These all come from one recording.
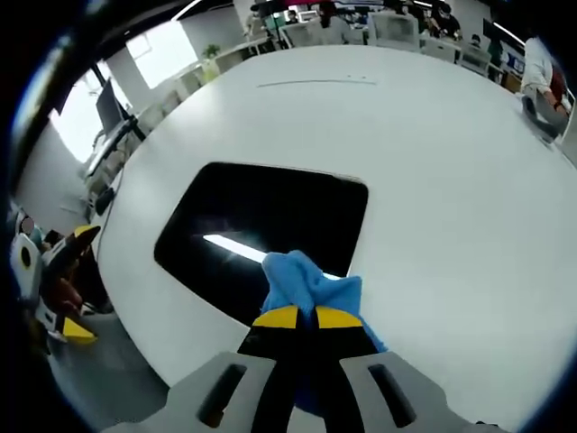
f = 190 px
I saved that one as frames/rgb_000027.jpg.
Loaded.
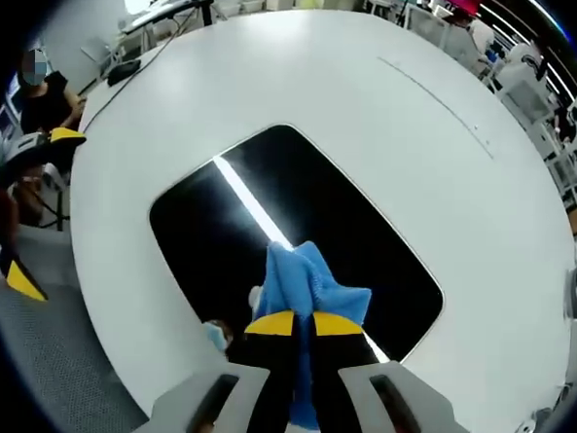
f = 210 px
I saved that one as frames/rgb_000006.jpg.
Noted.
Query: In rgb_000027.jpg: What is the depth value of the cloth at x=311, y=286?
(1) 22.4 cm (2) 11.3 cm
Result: (2)
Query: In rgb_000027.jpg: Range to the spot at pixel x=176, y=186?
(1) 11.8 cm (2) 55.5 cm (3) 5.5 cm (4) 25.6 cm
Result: (4)
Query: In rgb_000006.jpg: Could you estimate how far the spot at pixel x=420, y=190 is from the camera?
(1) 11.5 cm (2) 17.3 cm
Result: (2)
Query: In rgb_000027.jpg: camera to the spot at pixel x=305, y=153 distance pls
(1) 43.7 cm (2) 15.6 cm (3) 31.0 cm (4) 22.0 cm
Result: (4)
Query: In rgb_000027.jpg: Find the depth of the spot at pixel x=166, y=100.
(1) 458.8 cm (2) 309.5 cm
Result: (2)
